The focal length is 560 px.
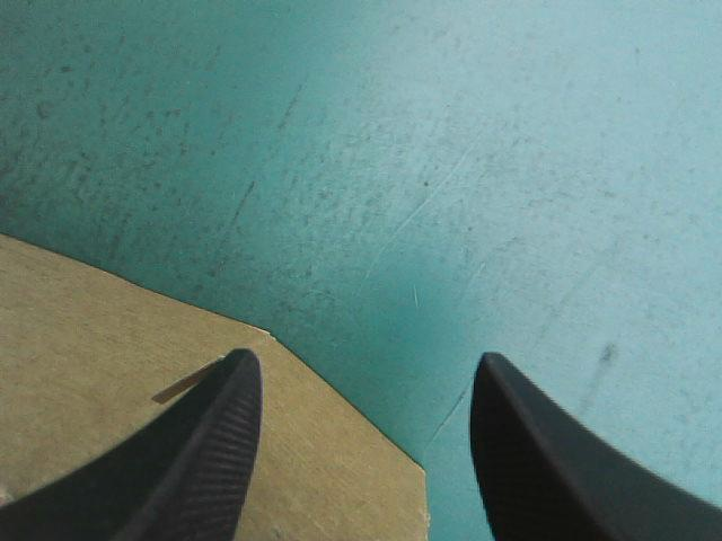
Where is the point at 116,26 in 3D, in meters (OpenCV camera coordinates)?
(-0.125, -0.112, 0.290)

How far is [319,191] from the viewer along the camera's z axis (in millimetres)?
281

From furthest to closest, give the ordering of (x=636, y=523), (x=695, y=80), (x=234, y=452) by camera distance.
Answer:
(x=695, y=80) > (x=234, y=452) > (x=636, y=523)

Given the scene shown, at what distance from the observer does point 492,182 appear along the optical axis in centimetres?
27.2

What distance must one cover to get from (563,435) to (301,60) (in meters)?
0.238

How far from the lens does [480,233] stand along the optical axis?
273 mm

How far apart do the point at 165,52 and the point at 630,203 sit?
24.1 cm

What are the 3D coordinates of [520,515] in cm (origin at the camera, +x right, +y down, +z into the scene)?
(2.6, 4.4, 9.1)

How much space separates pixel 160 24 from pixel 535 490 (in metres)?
0.283

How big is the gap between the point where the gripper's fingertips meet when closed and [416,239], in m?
0.160

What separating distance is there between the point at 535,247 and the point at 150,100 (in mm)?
207

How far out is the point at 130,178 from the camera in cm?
29.0

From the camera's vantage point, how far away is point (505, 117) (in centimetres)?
27.1

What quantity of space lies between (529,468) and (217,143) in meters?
0.239

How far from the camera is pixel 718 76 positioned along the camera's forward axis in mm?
260

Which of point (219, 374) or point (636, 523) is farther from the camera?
point (219, 374)

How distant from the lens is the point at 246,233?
285 mm

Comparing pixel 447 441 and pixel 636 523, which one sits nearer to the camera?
pixel 636 523

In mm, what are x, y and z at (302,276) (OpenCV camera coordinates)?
(-29, 16, 282)

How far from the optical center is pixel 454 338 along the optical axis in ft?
0.899

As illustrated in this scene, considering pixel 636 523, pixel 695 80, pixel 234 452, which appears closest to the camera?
pixel 636 523

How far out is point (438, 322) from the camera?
27.5 centimetres

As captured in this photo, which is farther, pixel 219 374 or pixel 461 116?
pixel 461 116

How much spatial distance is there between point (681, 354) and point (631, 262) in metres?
0.049

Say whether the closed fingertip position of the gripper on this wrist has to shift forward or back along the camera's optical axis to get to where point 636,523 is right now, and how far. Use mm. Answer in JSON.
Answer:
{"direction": "back", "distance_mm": 59}

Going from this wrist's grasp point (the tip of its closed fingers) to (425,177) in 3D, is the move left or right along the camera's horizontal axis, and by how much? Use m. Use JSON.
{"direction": "right", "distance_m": 0.031}

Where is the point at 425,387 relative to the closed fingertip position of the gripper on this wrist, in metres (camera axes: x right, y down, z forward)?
(0.031, 0.038, 0.153)
